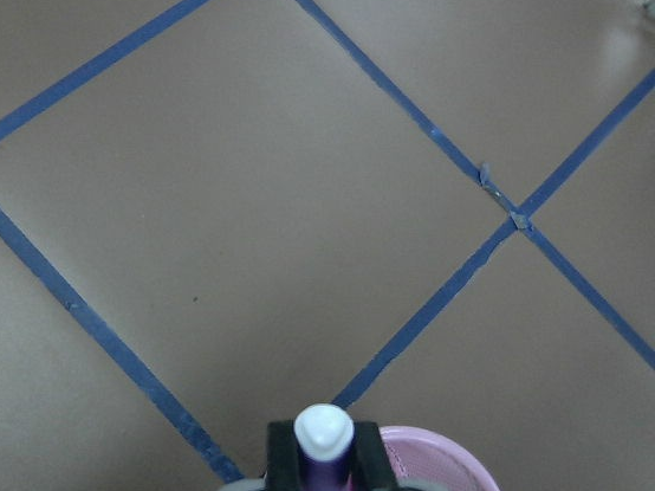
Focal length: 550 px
The purple pen sits 2.1 cm from the gripper's fingertips.
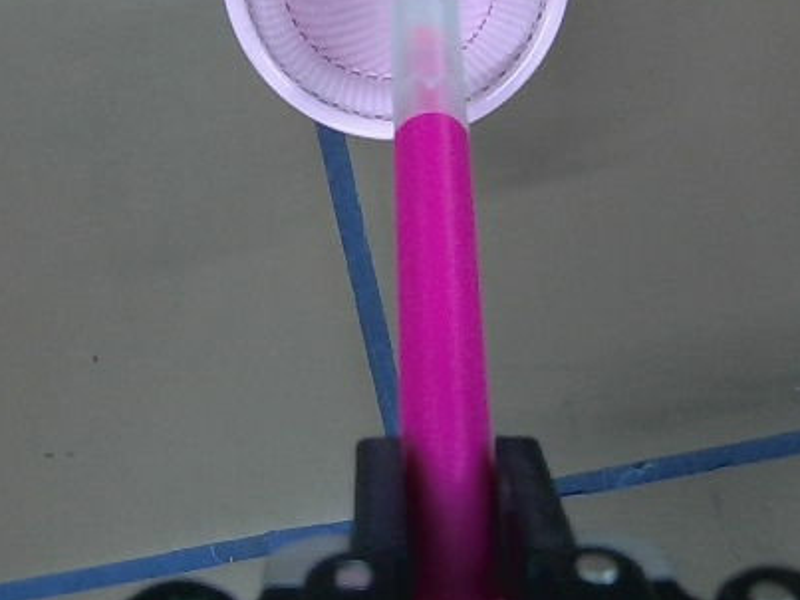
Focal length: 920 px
The pink pen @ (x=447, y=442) sits 1.5 cm from the gripper's fingertips.
